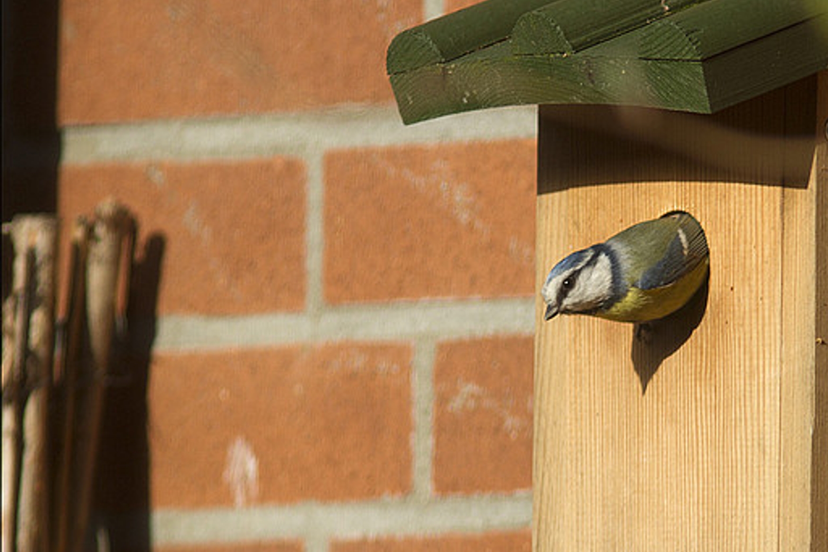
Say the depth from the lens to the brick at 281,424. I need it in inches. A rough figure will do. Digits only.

35

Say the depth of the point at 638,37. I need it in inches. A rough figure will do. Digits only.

25

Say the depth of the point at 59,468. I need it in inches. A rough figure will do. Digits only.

34

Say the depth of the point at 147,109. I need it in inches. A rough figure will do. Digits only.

35

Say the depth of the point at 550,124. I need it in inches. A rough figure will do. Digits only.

29

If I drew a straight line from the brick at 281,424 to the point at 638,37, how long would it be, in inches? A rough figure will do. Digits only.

13

